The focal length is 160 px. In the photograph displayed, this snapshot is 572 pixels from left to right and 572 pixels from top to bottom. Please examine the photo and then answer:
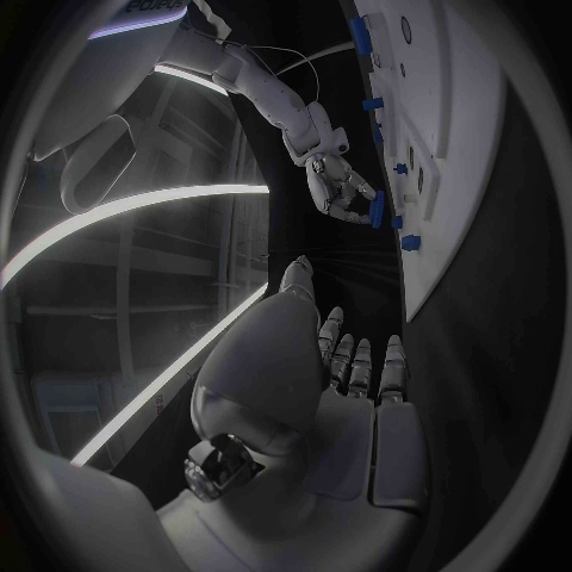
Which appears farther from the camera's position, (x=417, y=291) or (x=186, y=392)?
(x=186, y=392)

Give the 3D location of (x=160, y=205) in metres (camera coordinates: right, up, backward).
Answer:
(-1.672, 0.857, -1.608)

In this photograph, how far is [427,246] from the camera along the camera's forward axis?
138 millimetres

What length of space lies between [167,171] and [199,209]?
2.411 feet

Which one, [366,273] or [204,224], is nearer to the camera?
[366,273]

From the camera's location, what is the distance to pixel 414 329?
20.8 centimetres

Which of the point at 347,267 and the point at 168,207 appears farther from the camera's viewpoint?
the point at 168,207

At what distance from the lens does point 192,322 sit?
81.60 inches

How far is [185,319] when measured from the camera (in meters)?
2.00

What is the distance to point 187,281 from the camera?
200.0 centimetres

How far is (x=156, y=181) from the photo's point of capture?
65.33 inches

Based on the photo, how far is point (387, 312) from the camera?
77.7cm

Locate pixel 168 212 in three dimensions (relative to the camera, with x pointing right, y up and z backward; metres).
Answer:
(-1.616, 0.808, -1.732)

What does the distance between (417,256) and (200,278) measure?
8.037ft

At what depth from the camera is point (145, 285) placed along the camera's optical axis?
1.56m

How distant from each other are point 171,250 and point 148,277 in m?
0.41

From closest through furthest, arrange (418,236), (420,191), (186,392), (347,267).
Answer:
(420,191) < (418,236) < (186,392) < (347,267)

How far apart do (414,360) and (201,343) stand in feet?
5.59

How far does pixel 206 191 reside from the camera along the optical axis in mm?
1628

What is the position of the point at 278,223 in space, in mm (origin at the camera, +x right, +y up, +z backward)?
(-112, 506, -1537)

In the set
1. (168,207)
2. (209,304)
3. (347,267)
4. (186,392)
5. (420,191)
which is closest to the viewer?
(420,191)

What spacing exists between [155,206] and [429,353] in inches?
99.77

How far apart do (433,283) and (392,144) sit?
221 mm
